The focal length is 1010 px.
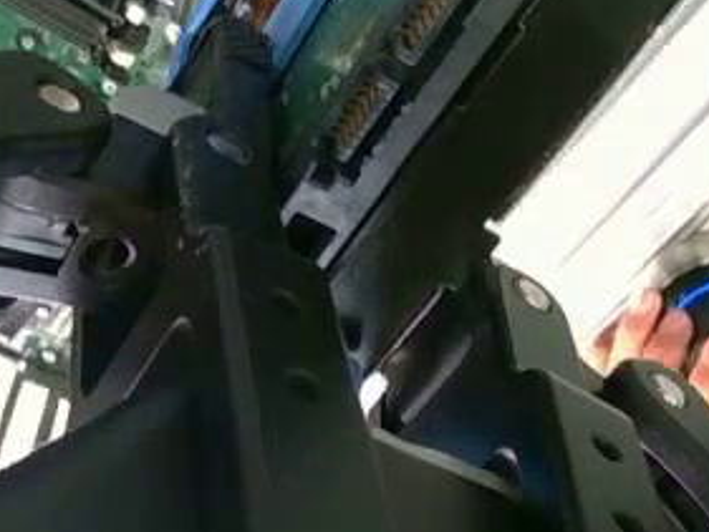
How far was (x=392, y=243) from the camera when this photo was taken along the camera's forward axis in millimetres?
130

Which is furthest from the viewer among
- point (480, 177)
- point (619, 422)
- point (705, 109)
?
point (705, 109)

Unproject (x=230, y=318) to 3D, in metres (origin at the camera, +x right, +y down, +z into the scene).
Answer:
(-0.010, 0.004, 0.084)

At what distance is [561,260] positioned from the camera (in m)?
0.509

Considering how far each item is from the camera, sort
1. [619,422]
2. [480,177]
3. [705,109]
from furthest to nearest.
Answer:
[705,109], [480,177], [619,422]

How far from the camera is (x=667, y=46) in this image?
0.441 meters

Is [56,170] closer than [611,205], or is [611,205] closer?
[56,170]

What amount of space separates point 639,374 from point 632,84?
1.160ft

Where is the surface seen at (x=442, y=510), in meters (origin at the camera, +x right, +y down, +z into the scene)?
(0.007, 0.021, 0.088)

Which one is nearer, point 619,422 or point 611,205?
point 619,422

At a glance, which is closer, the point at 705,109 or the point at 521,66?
the point at 521,66

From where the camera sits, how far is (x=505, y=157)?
0.124m

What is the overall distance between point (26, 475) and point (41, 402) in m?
0.455

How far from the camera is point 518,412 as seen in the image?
105mm

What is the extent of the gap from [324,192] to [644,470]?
1.98 inches

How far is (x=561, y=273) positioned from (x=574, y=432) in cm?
42.5

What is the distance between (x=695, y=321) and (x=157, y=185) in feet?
1.358

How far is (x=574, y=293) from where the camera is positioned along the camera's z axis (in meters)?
0.521

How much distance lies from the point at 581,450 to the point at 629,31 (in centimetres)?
5.0

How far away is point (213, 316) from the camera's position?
8.6cm

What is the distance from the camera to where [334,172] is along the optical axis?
0.124m

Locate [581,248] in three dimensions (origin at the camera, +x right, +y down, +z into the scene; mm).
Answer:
(110, -9, 504)

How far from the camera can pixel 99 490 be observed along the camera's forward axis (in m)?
0.072
